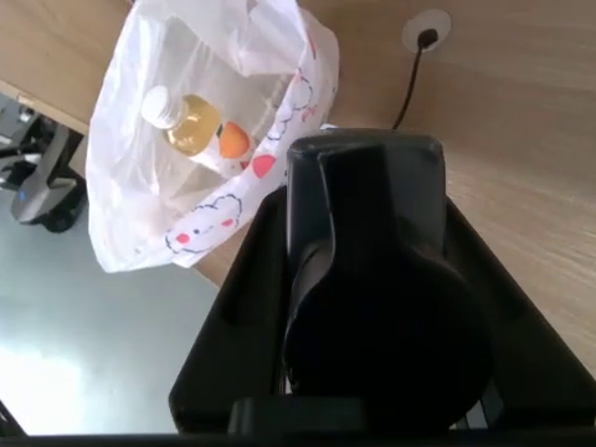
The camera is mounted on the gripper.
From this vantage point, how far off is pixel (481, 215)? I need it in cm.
37
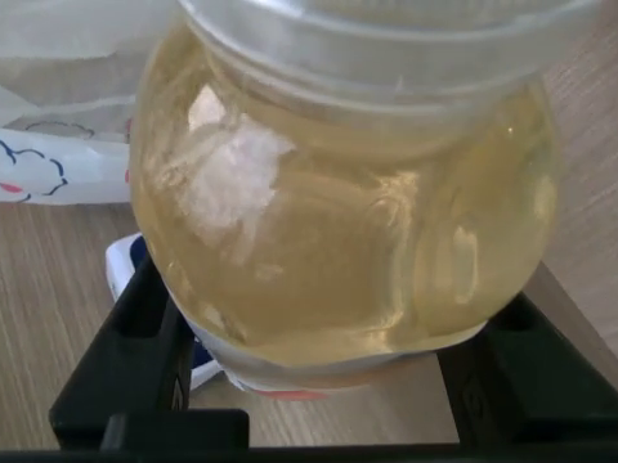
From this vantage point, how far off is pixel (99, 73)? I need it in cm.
36
